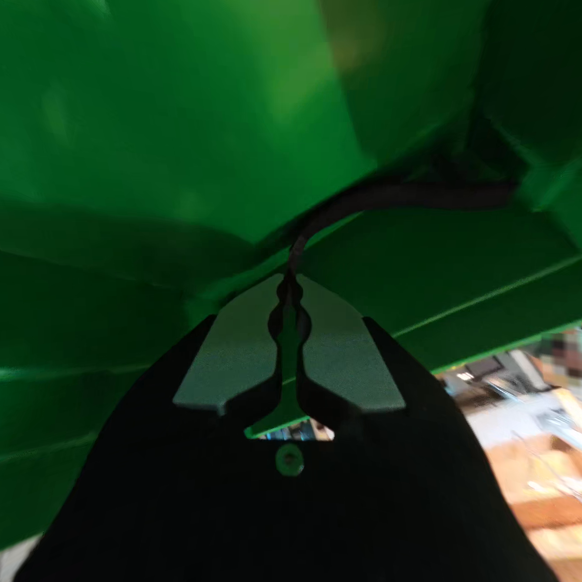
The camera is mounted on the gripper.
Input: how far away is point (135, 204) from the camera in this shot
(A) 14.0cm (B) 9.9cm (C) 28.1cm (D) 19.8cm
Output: B
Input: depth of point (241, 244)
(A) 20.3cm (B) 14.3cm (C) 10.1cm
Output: B
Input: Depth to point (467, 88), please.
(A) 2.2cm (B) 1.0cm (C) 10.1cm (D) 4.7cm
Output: C
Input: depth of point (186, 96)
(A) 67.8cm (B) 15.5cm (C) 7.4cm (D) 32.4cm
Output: C
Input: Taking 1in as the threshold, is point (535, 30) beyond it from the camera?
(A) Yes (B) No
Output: A
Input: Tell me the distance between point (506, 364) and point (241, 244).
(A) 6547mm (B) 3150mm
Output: A
